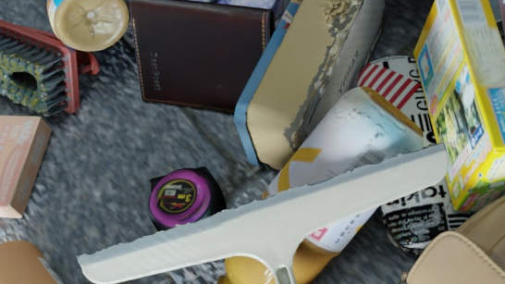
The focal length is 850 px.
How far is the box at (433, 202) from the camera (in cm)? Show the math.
Edges: (371, 61), (432, 239)
Actual size ≈ 14.0 cm
Size in pixels = √((432 − 371)² + (239 − 61)²) = 188 px
Depth = focal length × actual size / size in pixels = 850 × 14.0 / 188 = 63.3 cm
